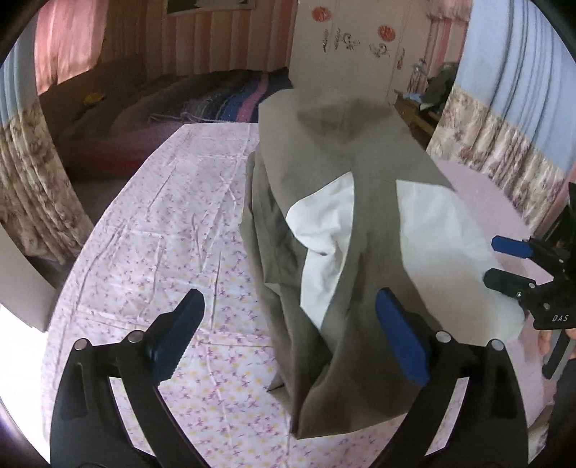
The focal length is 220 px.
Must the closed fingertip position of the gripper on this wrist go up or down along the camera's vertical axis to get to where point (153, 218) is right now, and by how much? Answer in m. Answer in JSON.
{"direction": "up", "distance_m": 0.053}

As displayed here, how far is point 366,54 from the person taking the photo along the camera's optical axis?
179.6cm

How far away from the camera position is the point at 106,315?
0.158 metres

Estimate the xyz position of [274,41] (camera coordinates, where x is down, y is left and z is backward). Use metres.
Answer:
(-2.491, 0.185, -2.115)

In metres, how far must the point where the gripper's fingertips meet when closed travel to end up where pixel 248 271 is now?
0.099

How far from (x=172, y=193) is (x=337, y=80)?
2.548 meters

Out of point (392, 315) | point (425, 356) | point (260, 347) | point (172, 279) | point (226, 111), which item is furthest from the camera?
point (226, 111)

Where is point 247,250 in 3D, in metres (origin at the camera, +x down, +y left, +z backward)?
(0.019, 0.044, -0.233)

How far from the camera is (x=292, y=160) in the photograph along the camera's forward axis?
0.178 meters

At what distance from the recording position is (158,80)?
6.732 ft

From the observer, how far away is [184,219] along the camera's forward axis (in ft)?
0.850

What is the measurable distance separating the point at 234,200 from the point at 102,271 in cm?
19.8

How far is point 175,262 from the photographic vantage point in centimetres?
21.5

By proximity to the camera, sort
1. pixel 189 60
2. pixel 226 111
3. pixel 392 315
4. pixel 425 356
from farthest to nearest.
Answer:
1. pixel 189 60
2. pixel 226 111
3. pixel 392 315
4. pixel 425 356

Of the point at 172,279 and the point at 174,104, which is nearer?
the point at 172,279

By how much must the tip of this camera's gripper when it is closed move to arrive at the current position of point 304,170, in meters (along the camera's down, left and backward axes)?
(-0.084, -0.012, -0.044)

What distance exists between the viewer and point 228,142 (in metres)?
0.406

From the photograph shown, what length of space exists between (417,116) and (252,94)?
1313 millimetres

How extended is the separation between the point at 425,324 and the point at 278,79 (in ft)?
8.359

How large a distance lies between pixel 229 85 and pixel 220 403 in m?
2.092

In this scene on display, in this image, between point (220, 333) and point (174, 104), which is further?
point (174, 104)

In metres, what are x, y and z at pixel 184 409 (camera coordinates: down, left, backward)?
(0.142, 0.083, -0.120)

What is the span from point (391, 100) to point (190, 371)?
2.956 m

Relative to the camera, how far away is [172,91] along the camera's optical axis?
4.881 feet

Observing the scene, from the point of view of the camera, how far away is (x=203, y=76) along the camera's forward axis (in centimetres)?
204.6

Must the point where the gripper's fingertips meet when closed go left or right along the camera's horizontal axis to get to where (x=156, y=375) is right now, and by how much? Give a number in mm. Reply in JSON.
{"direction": "left", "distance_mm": 45}

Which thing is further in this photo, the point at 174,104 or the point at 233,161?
the point at 174,104
